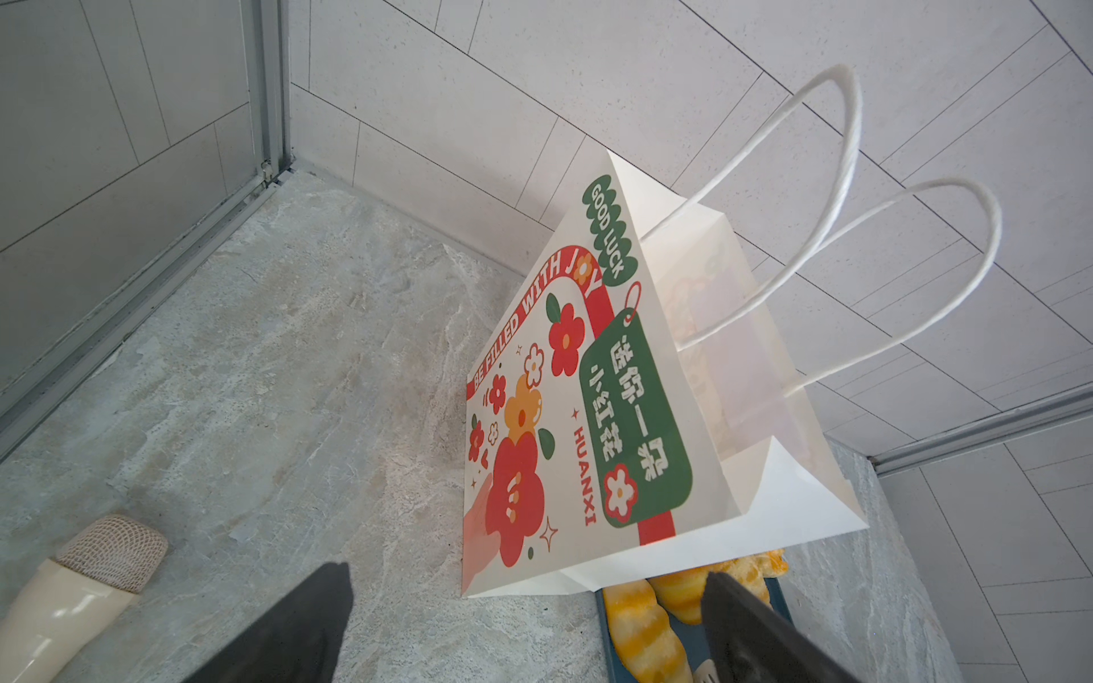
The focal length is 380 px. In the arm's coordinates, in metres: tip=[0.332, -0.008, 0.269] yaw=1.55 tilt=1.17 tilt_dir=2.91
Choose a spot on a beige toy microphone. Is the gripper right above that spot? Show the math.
Beige toy microphone: at (81, 589)
Where the gripper would land: (367, 651)
Offset right in the picture ≈ -0.158 m
Offset up in the picture ≈ 0.022 m
Picture right, in the arm's axes = (cos(yaw), sin(yaw)) = (cos(1.55), sin(1.55)) = (0.021, 1.000)
Picture up, in the arm's axes = (-sin(yaw), cos(yaw)) = (-1.000, 0.021)
Move = offset right × picture right + offset up × picture up = -0.158 × (0.021, 1.000) + 0.022 × (-1.000, 0.021) = (-0.025, -0.158) m
Target = tip + move = (0.332, -0.008) + (-0.025, -0.158) = (0.307, -0.166) m
Distance to move = √((-0.025)² + (-0.158)²) = 0.160 m
Lined up (within 0.02 m)? 0.160 ≥ 0.02, so no
